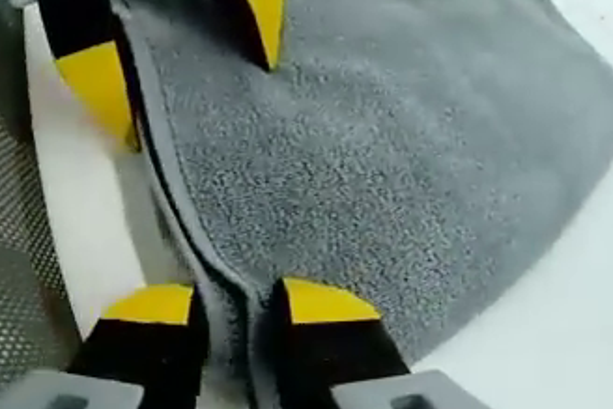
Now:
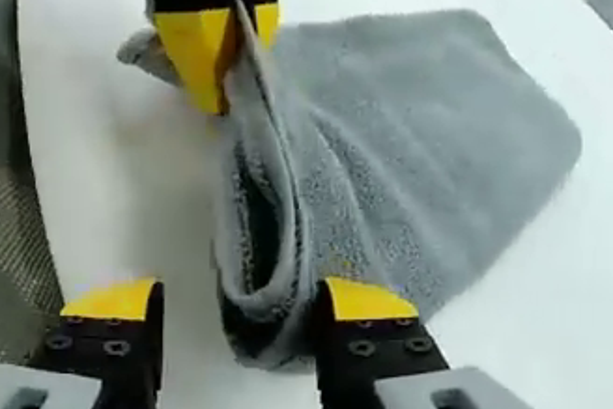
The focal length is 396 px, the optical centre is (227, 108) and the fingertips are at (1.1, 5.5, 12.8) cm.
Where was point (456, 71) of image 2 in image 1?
[509, 26]
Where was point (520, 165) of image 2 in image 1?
[579, 130]
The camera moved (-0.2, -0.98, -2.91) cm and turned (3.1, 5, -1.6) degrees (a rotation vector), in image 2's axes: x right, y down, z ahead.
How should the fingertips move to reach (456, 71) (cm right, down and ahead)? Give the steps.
Match in image 1: (509, 26)
Lens distortion: too large to triangulate
Depth by eye ≈ 25.8 cm
Right of the camera ≈ 17.0 cm
Down from the camera ≈ -2.7 cm
From the fingertips = (right, down, depth) - fingertips = (17.0, -2.7, 25.8) - (1.1, 5.5, 12.8) = (15.9, -8.2, 13.0) cm
Is that point where the fingertips would close? no
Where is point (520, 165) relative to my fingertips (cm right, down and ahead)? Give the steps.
Match in image 1: (579, 130)
Lens distortion: too large to triangulate
Depth by eye ≈ 22.1 cm
Right of the camera ≈ 20.7 cm
Down from the camera ≈ 4.0 cm
From the fingertips = (right, down, depth) - fingertips = (20.7, 4.0, 22.1) - (1.1, 5.5, 12.8) = (19.6, -1.5, 9.3) cm
Is that point where the fingertips would close? no
